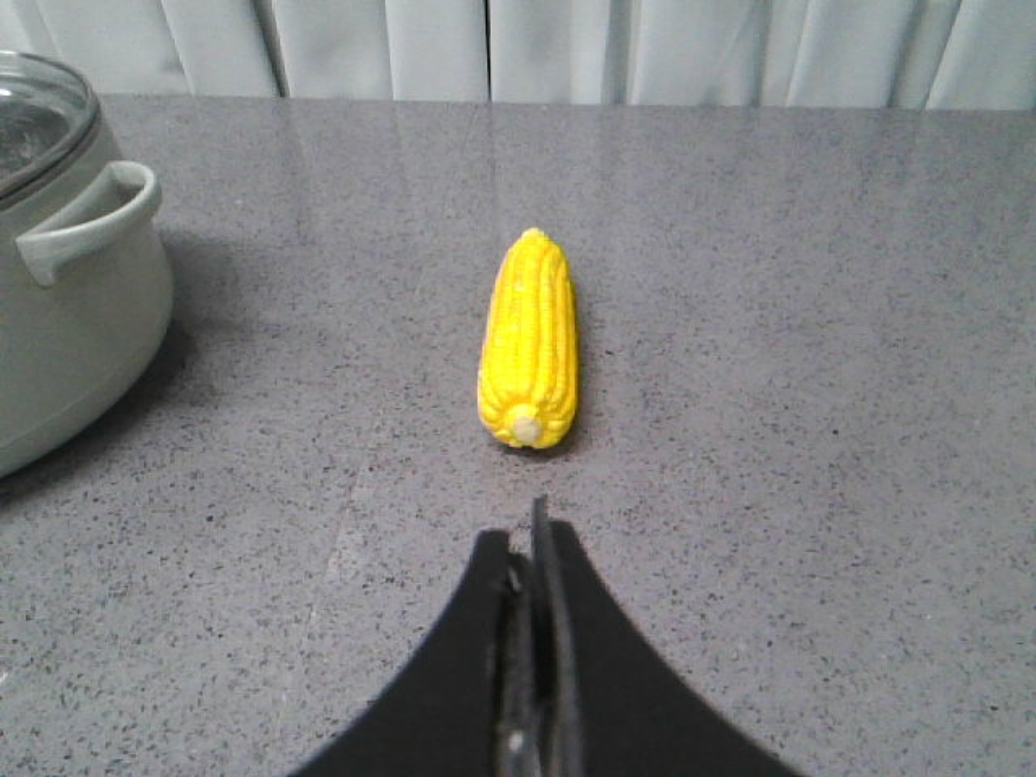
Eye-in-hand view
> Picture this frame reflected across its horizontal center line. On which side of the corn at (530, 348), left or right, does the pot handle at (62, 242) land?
left
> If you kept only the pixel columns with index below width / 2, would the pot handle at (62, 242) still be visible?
yes
